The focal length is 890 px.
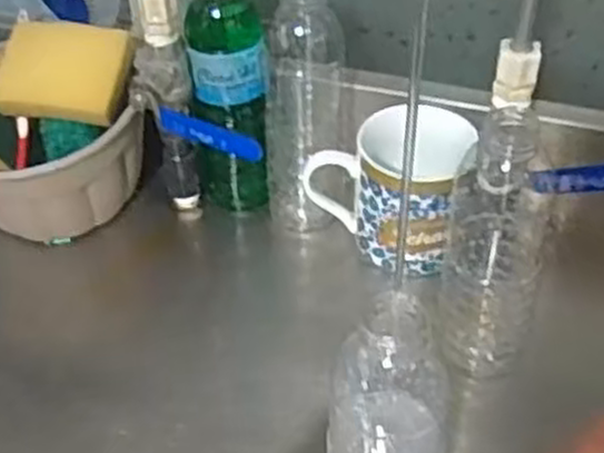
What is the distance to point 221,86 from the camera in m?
0.671

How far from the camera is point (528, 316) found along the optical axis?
64.6 cm

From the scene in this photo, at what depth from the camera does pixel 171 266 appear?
30.92 inches

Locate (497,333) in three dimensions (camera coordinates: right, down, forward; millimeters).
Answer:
(138, 75, 636)

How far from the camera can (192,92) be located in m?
0.666

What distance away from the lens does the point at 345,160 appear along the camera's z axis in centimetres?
65.9

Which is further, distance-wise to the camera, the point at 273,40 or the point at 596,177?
the point at 273,40

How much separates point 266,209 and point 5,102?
0.755 ft

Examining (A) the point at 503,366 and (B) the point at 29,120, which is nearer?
(A) the point at 503,366

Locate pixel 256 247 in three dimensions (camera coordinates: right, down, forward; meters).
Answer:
(-0.040, 0.018, 0.780)

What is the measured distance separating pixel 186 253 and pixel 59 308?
0.388ft

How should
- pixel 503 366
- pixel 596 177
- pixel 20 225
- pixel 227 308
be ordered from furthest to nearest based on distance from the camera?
pixel 227 308
pixel 20 225
pixel 503 366
pixel 596 177

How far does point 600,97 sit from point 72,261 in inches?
18.26

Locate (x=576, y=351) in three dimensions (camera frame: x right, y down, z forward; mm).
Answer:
(198, 90, 654)

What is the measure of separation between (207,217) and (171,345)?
5.00 inches

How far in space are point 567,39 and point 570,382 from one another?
0.275m

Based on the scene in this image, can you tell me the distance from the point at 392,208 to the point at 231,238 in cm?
18.5

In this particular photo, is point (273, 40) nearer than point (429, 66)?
Yes

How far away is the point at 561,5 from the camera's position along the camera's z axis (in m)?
0.702

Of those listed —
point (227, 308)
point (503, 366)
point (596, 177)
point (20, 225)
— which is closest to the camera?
point (596, 177)

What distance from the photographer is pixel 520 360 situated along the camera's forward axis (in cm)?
63.2

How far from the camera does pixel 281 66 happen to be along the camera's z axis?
0.649 m

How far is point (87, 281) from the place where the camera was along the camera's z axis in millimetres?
769
